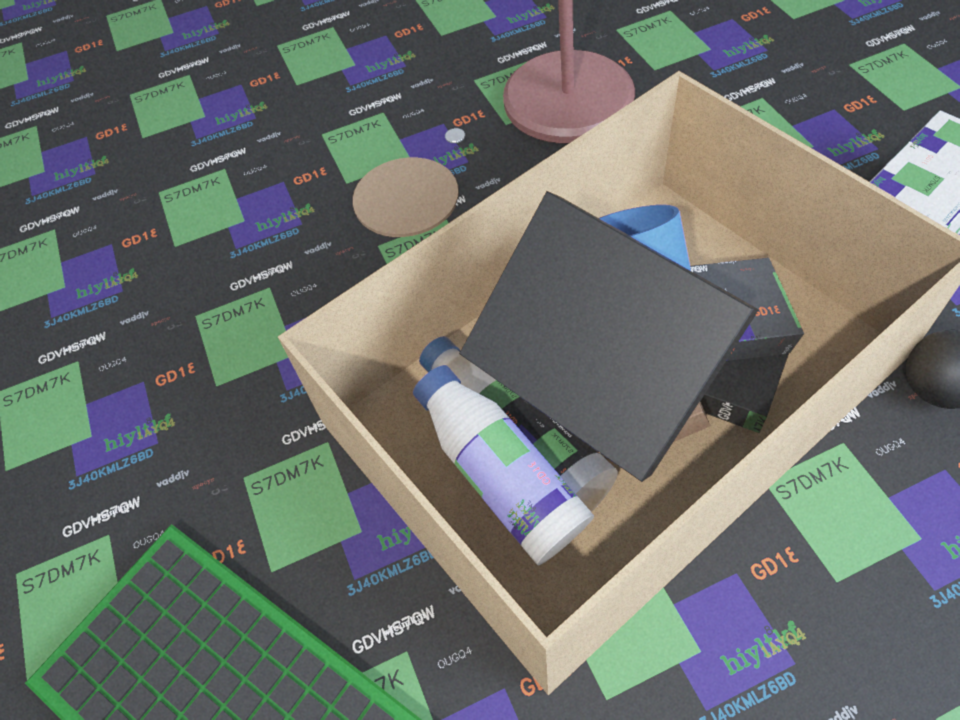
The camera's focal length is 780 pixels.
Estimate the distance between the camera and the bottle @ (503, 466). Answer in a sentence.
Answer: It's 46.8 centimeters away.
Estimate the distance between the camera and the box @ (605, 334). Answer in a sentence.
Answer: It's 45.9 centimeters away.
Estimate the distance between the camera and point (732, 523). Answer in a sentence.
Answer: It's 53.9 centimeters away.
